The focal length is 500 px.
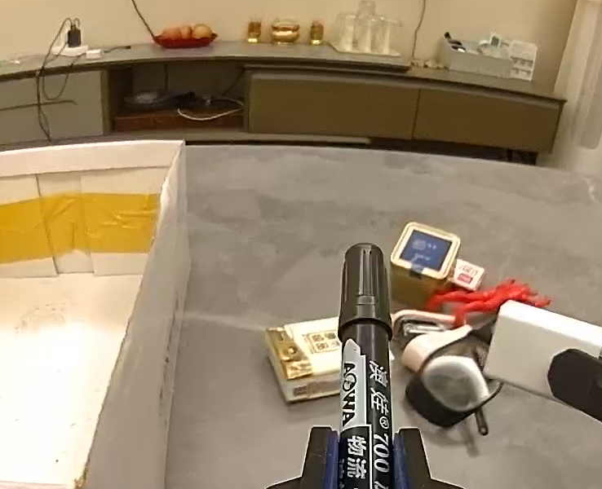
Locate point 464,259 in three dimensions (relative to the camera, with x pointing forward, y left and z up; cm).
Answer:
(49.0, -16.4, -1.3)

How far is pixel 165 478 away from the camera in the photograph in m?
0.26

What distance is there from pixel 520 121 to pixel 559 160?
27.3 cm

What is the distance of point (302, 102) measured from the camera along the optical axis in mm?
1636

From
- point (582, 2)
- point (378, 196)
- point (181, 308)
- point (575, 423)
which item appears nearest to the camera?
point (575, 423)

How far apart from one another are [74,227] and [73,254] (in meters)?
0.03

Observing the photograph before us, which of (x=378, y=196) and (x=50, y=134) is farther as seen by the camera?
(x=50, y=134)

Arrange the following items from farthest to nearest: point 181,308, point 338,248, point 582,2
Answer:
point 582,2
point 338,248
point 181,308

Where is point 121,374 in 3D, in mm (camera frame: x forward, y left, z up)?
(174, 67, -46)

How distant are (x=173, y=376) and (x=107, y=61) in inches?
59.16

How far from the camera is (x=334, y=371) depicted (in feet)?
1.02

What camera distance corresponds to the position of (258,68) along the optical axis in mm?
1602

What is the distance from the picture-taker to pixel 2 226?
396 mm

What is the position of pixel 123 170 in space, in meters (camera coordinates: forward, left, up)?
(0.385, 0.143, 0.062)

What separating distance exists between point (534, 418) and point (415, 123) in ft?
4.99

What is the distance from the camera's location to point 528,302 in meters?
0.41

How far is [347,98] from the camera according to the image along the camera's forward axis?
1639mm

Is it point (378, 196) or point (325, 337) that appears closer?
point (325, 337)

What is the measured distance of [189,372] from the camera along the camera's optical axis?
33.8cm

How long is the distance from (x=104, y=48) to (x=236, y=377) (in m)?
1.78

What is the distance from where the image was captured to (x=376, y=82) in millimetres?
1619

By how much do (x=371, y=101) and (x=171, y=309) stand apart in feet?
4.84
